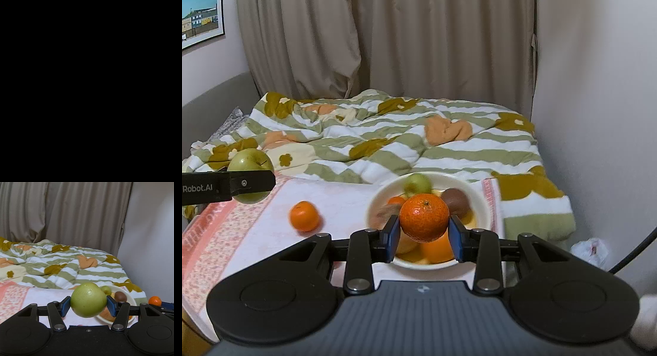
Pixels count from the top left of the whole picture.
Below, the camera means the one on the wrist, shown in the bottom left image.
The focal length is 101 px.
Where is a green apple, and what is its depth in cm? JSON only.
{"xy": [88, 300], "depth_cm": 12.4}
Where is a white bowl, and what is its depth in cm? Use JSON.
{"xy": [130, 297], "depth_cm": 40.7}
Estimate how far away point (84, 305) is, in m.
0.123
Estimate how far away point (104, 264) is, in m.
1.049
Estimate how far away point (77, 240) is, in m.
1.405
